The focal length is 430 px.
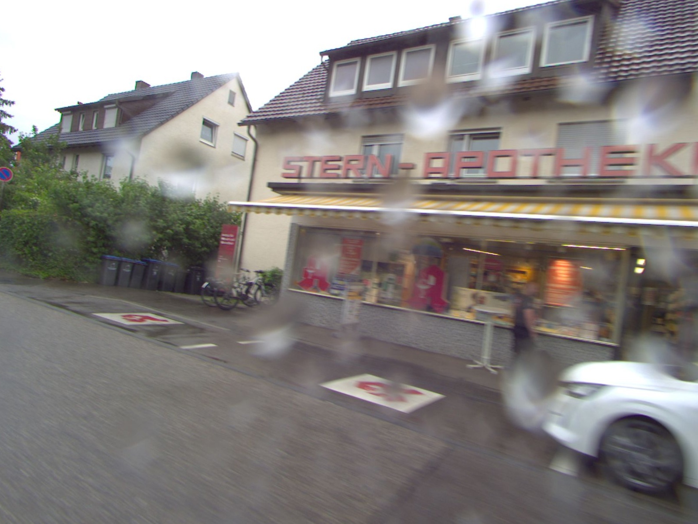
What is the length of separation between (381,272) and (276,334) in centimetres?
292

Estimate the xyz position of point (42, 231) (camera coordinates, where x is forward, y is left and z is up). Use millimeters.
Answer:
(13321, 9245, 863)

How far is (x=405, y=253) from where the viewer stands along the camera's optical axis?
33.5 ft

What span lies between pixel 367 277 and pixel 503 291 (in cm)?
315

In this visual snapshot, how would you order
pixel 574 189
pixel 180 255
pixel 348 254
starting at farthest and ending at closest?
pixel 180 255
pixel 348 254
pixel 574 189

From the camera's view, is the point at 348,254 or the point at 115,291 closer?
the point at 348,254

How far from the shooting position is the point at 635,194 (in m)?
6.78

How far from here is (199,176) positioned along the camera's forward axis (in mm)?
22082

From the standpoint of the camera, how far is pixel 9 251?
13461 millimetres

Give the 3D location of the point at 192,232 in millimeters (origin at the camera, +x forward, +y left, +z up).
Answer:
(16013, 5725, 1045)

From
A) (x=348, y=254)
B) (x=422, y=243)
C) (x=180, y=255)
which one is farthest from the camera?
(x=180, y=255)

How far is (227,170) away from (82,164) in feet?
22.6

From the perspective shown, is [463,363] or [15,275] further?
[15,275]

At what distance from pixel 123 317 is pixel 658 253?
10057 mm

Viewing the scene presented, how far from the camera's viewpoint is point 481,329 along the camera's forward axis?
28.0 feet

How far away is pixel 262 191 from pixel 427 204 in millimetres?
8120

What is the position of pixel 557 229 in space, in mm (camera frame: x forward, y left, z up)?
(5940, -2914, 436)

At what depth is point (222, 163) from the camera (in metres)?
23.2

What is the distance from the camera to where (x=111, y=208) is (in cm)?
1395

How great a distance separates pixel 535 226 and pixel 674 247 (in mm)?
2844

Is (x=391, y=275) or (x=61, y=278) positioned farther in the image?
(x=61, y=278)

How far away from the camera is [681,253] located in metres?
7.06

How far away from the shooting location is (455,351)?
8768mm
